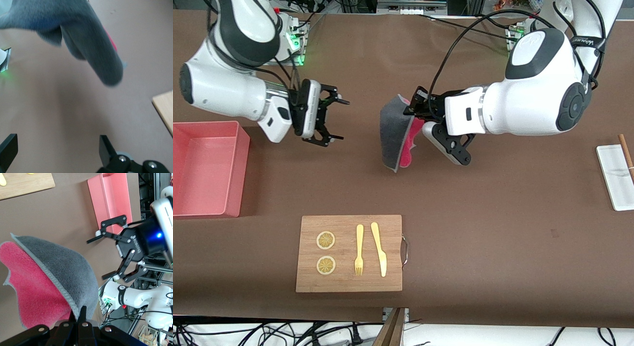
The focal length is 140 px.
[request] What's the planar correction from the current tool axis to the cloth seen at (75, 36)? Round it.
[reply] 2 centimeters to the right and 13 centimeters up.
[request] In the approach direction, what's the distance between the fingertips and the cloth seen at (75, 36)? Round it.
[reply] I'd say 6 centimeters.
